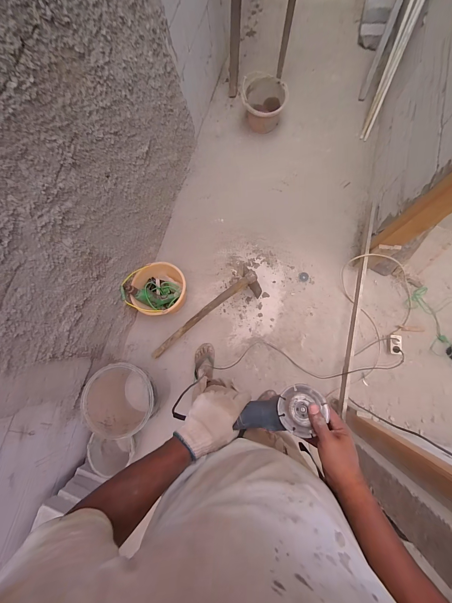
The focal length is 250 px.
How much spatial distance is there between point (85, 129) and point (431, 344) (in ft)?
5.968

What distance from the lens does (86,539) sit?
0.840 ft

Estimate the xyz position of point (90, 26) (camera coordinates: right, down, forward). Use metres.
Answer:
(-0.397, -0.809, 0.720)

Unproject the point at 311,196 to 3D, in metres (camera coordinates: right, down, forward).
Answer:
(0.535, -0.661, 1.538)

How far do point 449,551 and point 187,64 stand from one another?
1.997m

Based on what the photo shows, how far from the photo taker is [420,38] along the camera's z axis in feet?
3.932

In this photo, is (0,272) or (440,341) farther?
(440,341)

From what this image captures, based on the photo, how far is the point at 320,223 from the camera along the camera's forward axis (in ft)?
4.933

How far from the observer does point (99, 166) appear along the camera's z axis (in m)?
0.879

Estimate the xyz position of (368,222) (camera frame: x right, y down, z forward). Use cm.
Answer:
(74.7, -41.6, 128.3)

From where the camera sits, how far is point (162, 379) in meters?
1.366

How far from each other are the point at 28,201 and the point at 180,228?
0.906 meters

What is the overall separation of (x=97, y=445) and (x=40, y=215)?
1.129 meters

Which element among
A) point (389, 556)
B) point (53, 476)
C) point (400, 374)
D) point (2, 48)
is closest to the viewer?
point (389, 556)

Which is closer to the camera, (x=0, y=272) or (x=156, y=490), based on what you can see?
(x=156, y=490)

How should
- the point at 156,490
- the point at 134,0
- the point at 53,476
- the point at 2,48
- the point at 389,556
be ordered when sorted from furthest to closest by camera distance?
the point at 53,476 → the point at 134,0 → the point at 2,48 → the point at 156,490 → the point at 389,556

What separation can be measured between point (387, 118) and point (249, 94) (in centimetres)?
82.1

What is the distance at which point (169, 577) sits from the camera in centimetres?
20.7

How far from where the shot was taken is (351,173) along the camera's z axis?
1519 mm

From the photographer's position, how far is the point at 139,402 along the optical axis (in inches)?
54.00

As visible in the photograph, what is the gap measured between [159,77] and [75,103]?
1.811 ft

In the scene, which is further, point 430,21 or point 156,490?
point 430,21

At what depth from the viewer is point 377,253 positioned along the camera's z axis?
1.173m
